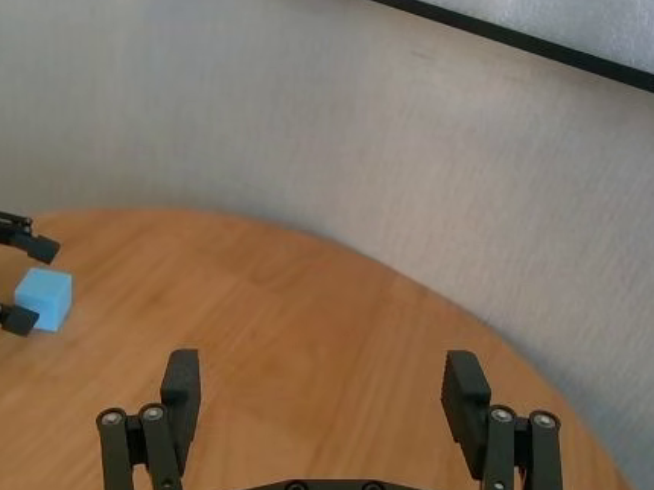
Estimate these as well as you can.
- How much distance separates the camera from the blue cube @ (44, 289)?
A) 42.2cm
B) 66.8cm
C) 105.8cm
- A) 42.2cm
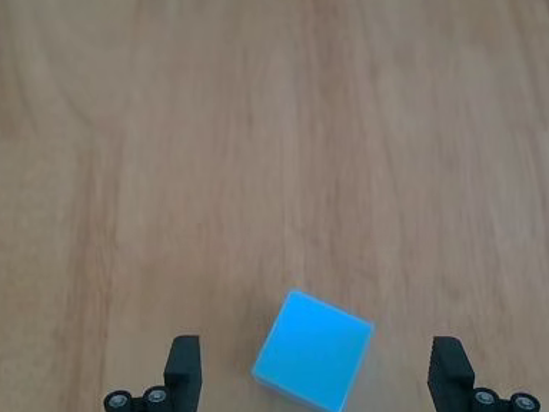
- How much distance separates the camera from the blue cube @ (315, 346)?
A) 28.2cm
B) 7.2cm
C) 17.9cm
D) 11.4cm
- C) 17.9cm
